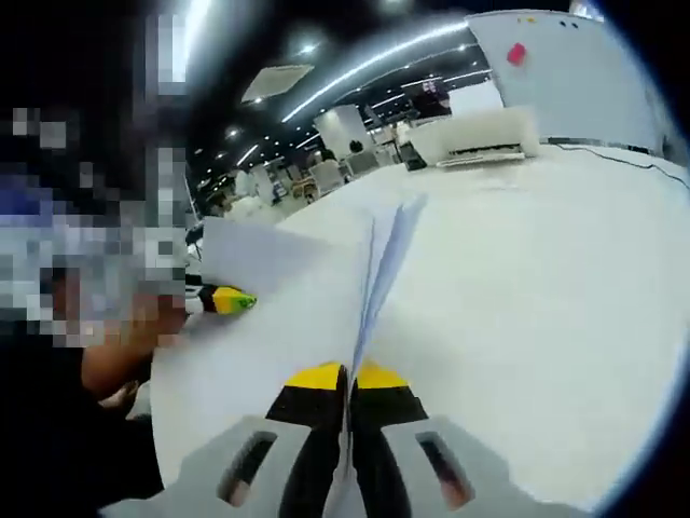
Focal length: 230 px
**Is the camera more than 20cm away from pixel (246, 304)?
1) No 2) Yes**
2

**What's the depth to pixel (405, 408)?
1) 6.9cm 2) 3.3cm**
1

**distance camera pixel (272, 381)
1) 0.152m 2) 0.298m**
1

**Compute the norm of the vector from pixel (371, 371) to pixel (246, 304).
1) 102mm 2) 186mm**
2

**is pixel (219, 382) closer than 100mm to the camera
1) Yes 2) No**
2

